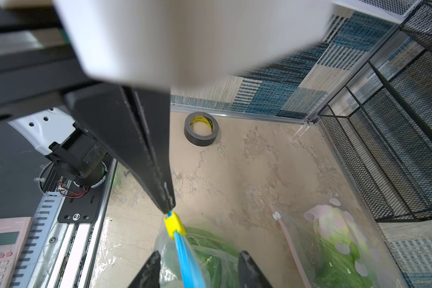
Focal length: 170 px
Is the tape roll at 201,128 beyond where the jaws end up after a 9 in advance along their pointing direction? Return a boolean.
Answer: true
